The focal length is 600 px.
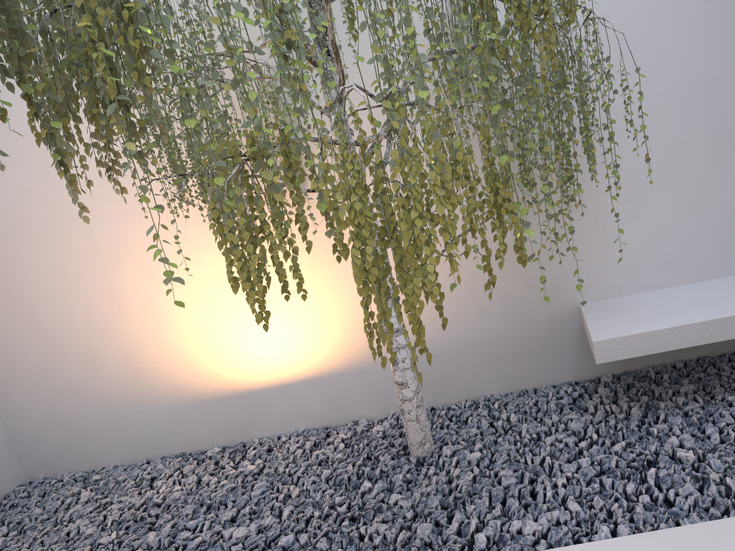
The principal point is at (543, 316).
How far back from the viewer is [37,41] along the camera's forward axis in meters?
1.67

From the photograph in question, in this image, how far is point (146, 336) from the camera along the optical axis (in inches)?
125

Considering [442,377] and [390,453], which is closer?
[390,453]

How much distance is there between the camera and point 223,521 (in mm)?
2470

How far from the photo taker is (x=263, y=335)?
3.20 m

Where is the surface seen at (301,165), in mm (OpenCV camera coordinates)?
(-1156, -732, 2926)

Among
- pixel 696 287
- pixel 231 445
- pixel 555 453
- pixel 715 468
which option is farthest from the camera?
pixel 231 445

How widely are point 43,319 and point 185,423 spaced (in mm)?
890

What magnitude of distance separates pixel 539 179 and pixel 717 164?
0.89 m

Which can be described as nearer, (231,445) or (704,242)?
(704,242)

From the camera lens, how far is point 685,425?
8.33 ft

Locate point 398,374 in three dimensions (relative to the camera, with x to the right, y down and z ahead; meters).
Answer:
(-0.60, 0.25, 2.64)

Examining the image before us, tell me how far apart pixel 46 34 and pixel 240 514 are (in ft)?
5.95

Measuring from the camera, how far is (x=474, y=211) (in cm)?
169

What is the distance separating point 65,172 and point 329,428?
6.46ft

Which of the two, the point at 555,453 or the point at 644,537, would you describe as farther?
the point at 555,453

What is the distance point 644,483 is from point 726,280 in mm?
1313

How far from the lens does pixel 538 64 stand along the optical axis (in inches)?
114

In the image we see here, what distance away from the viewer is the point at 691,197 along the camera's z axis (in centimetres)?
305

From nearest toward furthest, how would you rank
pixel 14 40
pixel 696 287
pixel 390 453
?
pixel 14 40 < pixel 390 453 < pixel 696 287

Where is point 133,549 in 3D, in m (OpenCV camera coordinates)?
(-1.60, 0.93, 2.42)

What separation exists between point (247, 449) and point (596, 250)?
211 cm

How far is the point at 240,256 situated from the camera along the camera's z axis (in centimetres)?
165
